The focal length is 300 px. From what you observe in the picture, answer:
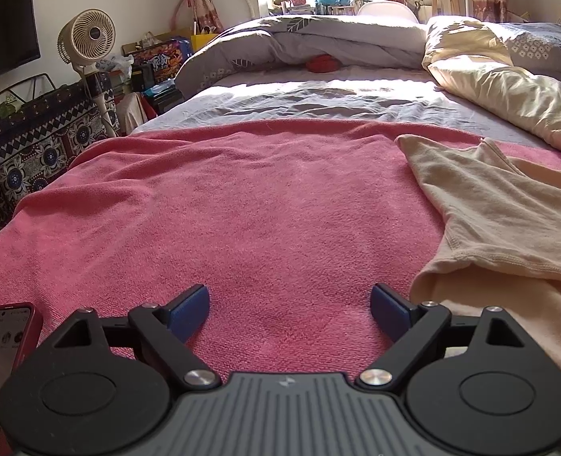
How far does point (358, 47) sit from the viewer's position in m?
0.73

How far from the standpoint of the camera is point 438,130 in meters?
0.32

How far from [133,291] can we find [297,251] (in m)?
0.10

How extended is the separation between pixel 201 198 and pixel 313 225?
0.352 feet

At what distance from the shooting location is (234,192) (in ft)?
0.82

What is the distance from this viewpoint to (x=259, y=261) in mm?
177

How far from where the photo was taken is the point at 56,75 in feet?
3.47

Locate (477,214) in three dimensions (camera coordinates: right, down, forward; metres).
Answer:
(0.136, -0.009, 0.175)

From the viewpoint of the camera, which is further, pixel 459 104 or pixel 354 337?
pixel 459 104

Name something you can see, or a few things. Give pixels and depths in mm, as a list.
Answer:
- beige garment [517, 214]: 165 mm
- cream quilt [521, 95]: 342 mm
- fan [86, 37]: 854 mm
- pink blanket [256, 207]: 228 mm

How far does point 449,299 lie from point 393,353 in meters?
0.08

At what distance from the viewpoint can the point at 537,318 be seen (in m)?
0.10

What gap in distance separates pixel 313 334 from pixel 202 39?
2198 mm

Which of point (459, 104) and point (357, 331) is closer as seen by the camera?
point (357, 331)

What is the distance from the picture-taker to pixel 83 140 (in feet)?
3.63

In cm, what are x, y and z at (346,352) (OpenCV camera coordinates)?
(2.9, 5.5, 12.2)

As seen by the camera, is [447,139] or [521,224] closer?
[521,224]

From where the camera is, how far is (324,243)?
18.5cm
